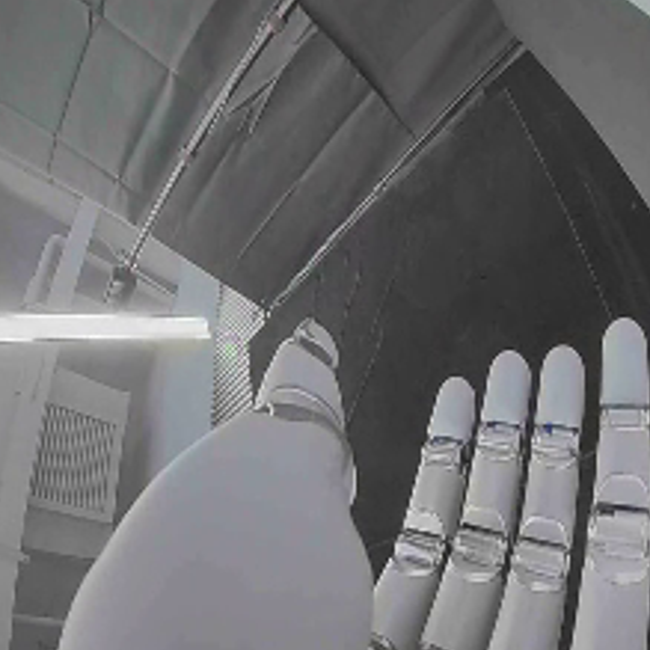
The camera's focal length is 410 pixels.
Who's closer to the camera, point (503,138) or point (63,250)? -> Point (503,138)
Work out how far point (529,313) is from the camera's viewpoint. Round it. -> 0.76 metres
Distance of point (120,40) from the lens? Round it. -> 0.79 metres
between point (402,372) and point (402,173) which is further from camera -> Point (402,173)
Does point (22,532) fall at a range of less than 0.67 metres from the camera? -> Nope
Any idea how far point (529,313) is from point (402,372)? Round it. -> 0.31 metres
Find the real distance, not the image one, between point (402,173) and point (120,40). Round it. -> 0.76 metres
